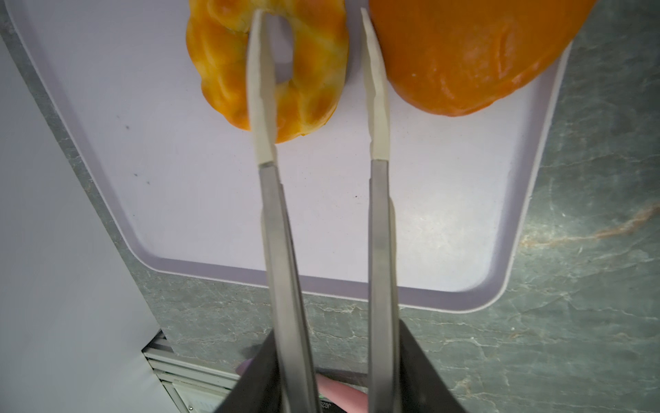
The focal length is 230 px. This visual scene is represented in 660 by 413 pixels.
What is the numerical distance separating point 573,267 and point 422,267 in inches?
4.00

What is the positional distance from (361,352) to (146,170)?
0.288m

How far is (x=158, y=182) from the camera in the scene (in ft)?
0.758

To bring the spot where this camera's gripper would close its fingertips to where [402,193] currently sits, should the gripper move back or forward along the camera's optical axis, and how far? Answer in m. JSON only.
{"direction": "forward", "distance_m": 0.075}

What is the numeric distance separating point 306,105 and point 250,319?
0.260 meters

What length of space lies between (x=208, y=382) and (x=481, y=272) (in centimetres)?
46.2

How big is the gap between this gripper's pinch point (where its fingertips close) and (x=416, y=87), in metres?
0.111

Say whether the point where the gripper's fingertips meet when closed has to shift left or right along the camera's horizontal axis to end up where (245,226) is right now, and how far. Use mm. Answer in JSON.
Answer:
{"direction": "left", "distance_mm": 86}

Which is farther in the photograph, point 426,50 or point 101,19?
point 101,19

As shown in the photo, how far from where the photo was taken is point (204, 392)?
409 millimetres

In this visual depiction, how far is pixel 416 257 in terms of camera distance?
7.41 inches

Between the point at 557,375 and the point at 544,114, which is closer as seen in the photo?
the point at 544,114

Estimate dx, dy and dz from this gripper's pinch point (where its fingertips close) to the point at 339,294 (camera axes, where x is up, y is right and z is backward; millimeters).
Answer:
(-33, 6, -135)

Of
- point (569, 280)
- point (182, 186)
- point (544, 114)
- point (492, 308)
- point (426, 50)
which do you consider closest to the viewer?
point (426, 50)

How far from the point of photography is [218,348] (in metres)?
0.343

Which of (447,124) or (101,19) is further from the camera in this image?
(101,19)

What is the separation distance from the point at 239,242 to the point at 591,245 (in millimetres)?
282

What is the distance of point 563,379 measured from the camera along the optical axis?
20.7cm

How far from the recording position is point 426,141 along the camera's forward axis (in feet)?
0.498

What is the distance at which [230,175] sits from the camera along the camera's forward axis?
0.669 feet

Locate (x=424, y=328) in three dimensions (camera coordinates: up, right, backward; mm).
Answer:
(-112, 86, -223)

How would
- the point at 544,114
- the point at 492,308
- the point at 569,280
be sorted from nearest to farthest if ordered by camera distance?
the point at 544,114, the point at 569,280, the point at 492,308

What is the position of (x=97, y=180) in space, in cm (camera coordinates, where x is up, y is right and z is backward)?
(2.2, -25.0, -24.4)

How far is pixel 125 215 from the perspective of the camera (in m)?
0.265

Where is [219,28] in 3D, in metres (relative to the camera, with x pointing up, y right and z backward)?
(0.096, -0.068, -0.136)

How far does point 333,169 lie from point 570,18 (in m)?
0.131

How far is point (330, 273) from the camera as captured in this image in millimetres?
221
